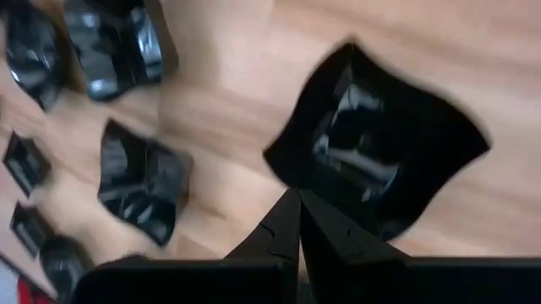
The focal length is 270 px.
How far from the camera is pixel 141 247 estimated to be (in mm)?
296

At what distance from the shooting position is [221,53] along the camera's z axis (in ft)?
0.660

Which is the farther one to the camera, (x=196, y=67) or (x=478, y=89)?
(x=196, y=67)

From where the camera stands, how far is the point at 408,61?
15.5 centimetres

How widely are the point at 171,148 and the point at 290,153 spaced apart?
4.62 inches

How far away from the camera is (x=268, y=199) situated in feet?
0.704

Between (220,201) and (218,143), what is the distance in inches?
1.99

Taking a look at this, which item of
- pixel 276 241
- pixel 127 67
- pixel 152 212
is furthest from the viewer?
pixel 152 212

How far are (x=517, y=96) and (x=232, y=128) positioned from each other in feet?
0.571

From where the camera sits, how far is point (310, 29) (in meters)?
0.173

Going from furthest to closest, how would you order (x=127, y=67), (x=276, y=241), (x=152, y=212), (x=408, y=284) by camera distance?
(x=152, y=212) > (x=127, y=67) > (x=276, y=241) > (x=408, y=284)

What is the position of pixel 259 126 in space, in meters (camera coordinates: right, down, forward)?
(-0.012, -0.019, 0.203)

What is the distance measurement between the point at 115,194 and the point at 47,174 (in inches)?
6.40

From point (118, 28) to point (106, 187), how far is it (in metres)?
0.138

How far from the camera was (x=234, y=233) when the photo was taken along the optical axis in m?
0.236

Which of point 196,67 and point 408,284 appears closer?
point 408,284

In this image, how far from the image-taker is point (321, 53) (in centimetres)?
17.3

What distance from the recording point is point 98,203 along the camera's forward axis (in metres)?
0.309

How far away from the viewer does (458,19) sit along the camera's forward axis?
0.465ft

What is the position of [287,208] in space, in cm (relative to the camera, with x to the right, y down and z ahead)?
(0.4, 1.7, 8.5)

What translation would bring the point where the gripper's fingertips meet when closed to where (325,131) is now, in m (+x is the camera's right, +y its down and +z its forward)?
(0.020, -0.032, 0.064)

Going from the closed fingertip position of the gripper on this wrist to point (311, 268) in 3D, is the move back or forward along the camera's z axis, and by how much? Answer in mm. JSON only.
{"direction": "back", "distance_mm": 25}

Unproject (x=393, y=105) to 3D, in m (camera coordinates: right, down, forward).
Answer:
(0.068, -0.027, 0.157)

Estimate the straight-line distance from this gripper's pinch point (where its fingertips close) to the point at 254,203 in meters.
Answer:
0.117

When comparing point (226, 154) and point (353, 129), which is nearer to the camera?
point (353, 129)

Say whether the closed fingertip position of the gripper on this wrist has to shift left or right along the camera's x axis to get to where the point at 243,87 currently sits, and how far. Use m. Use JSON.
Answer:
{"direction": "left", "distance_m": 0.035}
